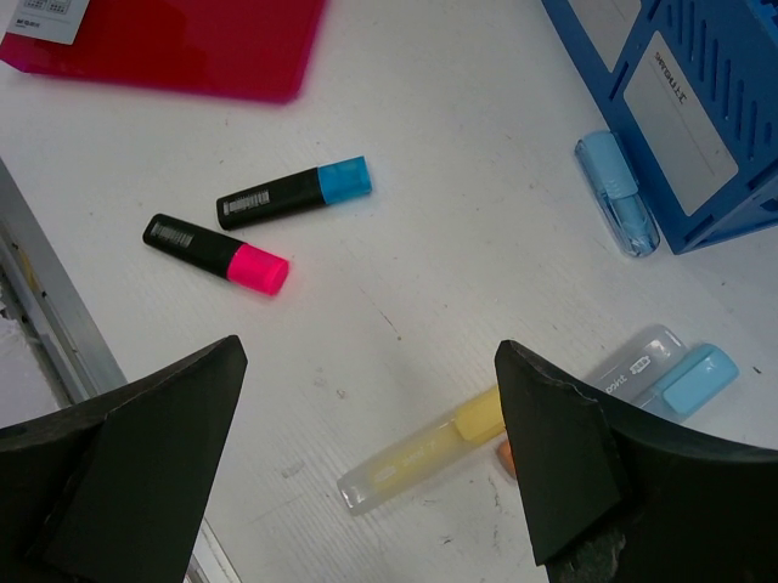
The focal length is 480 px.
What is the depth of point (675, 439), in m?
0.074
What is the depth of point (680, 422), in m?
0.251
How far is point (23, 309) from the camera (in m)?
0.338
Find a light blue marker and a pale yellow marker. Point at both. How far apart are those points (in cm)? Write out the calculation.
Light blue marker: pixel (700, 381), depth ≈ 25.0 cm
Pale yellow marker: pixel (426, 462), depth ≈ 25.8 cm
Difference across the image ≈ 15.2 cm
Depth difference = 25.8 - 25.0 = 0.8 cm
Straight-line distance = sqrt(difference across the image^2 + depth difference^2) = sqrt(15.2^2 + 0.8^2) = 15.2 cm
